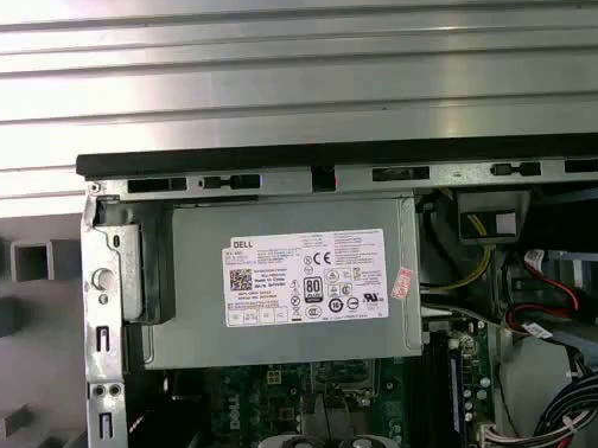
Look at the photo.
Comparing the surface at <229, 0> and the power supply at <286, 295>, the more distant object is the surface at <229, 0>.
The segment joining the power supply at <286, 295> and the surface at <134, 434> has a length of 9.9 centimeters.
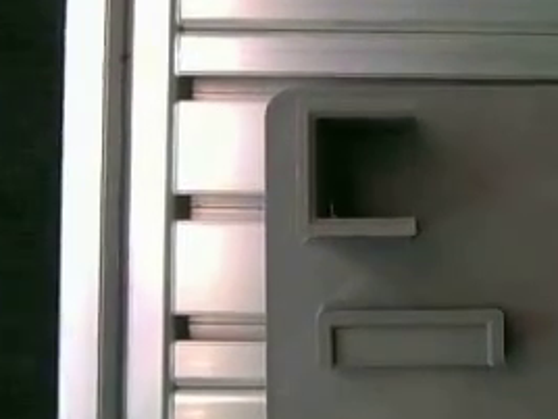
Comparing the surface at <284, 278> and the surface at <38, 34>, the more distant object is the surface at <38, 34>.
The segment joining the surface at <284, 278> and the surface at <302, 309> has a length of 1.2 centimeters.
